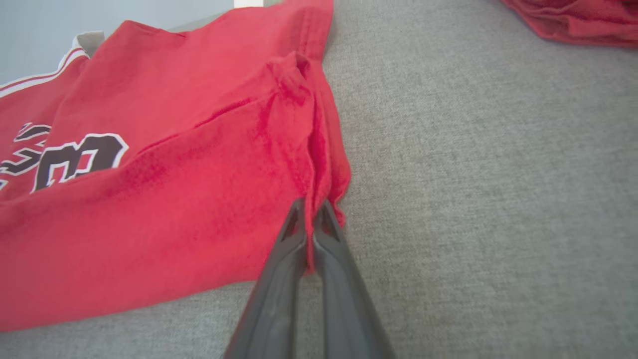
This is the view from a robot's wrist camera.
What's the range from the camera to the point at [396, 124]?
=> As far as I can tell, the point at [396, 124] is 0.123 m from the camera.
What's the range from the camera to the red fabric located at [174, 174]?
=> Measured from the camera, the red fabric located at [174, 174] is 0.127 m away.
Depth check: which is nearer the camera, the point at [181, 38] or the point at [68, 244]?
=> Comparing how far the point at [181, 38] and the point at [68, 244] are from the camera, the nearer is the point at [68, 244].
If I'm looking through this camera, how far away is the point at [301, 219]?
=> The depth of the point at [301, 219] is 0.092 m.
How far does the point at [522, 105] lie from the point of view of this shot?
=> The estimated depth of the point at [522, 105] from the camera is 0.113 m.
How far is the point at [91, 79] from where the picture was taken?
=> The point at [91, 79] lies at roughly 0.184 m from the camera.
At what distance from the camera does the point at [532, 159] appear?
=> The point at [532, 159] is at a depth of 0.100 m.
